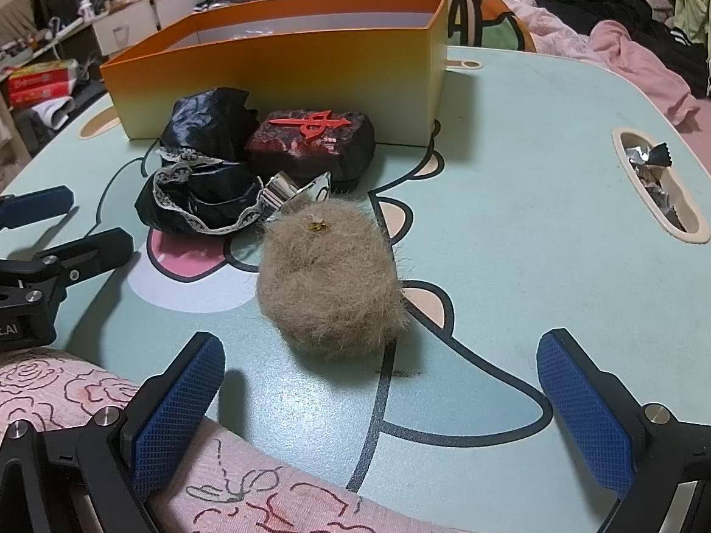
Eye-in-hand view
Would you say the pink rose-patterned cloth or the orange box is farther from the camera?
the orange box

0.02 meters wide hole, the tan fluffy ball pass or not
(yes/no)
no

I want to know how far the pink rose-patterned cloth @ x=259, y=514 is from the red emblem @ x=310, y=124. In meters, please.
0.158 meters

